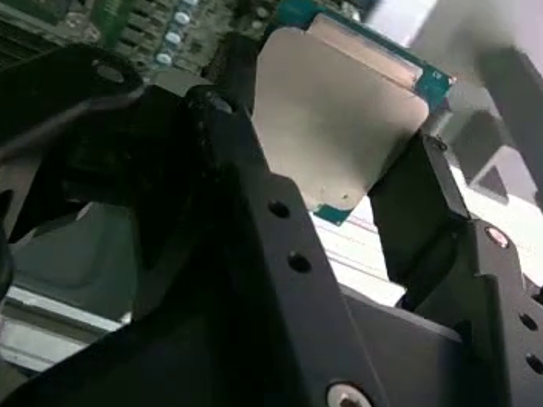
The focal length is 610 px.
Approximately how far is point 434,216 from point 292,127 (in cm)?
3.9

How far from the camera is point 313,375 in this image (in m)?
0.064

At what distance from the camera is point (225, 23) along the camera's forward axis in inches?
13.97

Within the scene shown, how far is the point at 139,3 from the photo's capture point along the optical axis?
343 mm

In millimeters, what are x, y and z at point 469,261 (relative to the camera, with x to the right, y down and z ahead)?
(35, 10, 109)

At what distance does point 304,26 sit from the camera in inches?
5.20

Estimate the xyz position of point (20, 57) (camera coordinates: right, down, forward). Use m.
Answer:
(-0.155, -0.090, 0.372)

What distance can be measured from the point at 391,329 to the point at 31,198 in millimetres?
59

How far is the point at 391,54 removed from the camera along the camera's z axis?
13.5 cm

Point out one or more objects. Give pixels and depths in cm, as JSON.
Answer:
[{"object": "cpu", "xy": [333, 114], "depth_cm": 14.3}]

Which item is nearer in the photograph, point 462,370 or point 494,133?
point 462,370

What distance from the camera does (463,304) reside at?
102 millimetres

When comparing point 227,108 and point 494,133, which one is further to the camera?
point 494,133

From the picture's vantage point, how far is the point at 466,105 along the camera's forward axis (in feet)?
1.292

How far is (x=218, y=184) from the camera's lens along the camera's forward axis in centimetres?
8.9

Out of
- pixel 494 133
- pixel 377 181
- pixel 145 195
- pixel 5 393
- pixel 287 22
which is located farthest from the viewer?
pixel 494 133

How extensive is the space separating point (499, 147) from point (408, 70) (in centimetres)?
25.5
